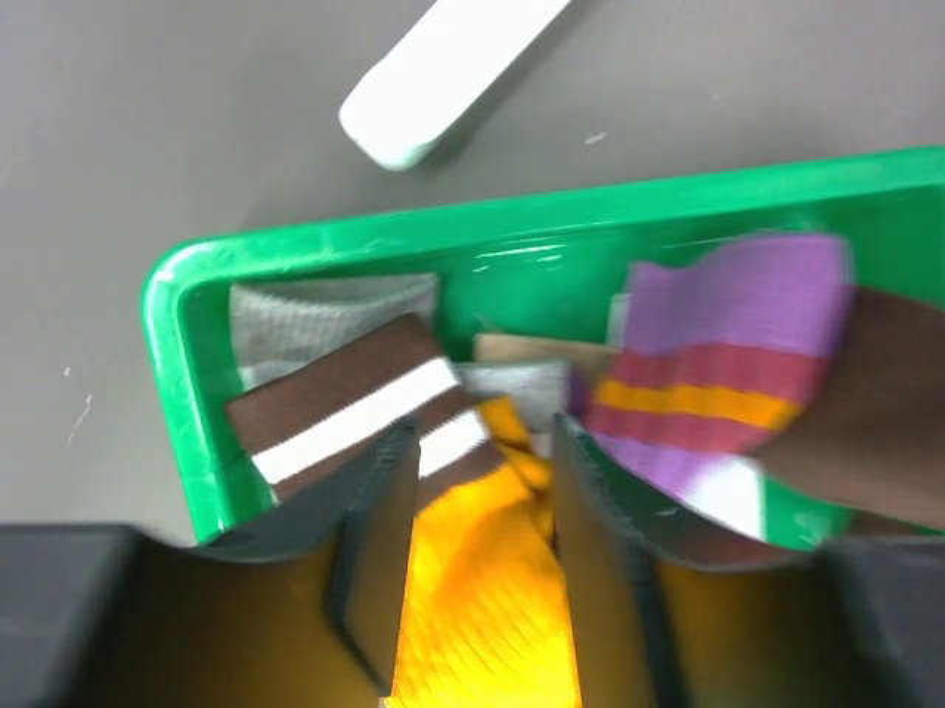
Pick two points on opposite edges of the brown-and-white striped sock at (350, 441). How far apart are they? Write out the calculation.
Physical span ≈ 6.5 cm
Opposite edges: (269, 482), (460, 386)
Apparent span = √((460 - 269)² + (482 - 386)²) = 214 px
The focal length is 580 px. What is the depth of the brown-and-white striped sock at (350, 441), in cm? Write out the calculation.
Distance = focal length × physical span / apparent span = 580 × 6.5 / 214 = 17.6 cm
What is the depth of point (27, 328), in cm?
20.3
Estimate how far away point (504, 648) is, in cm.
18.1
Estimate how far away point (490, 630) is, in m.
0.183
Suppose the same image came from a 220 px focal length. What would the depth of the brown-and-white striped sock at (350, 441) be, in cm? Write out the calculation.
Distance = focal length × physical span / apparent span = 220 × 6.5 / 214 = 6.7 cm
